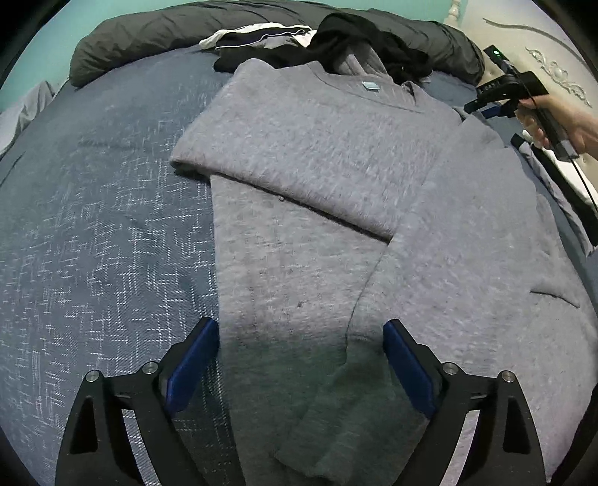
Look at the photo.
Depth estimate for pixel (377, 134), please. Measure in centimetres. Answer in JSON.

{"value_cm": 18.4}

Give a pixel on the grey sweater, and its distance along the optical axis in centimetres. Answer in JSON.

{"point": [335, 210], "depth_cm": 13.3}

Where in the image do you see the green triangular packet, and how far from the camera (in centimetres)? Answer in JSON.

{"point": null, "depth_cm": null}

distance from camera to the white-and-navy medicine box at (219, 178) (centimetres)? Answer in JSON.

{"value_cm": null}

